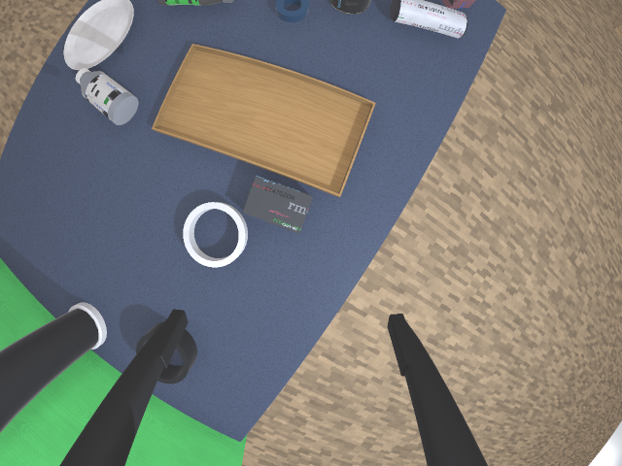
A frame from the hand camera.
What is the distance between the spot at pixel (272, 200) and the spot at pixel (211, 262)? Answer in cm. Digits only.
12.8
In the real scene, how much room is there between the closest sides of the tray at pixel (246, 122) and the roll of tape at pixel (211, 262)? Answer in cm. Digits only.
6.8
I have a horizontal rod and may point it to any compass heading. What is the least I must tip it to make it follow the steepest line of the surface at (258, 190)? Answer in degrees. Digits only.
0
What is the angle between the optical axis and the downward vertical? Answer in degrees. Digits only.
6
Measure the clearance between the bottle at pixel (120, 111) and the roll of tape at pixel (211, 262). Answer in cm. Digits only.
19.9
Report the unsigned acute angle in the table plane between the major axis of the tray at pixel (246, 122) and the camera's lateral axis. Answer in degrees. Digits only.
21
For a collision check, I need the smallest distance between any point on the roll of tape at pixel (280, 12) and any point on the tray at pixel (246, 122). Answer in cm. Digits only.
9.7
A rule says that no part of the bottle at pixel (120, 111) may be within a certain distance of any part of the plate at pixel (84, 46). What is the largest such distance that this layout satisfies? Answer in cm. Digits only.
0.8
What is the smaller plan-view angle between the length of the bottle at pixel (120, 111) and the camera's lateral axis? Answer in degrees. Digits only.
38
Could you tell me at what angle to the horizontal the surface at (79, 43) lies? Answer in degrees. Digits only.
2
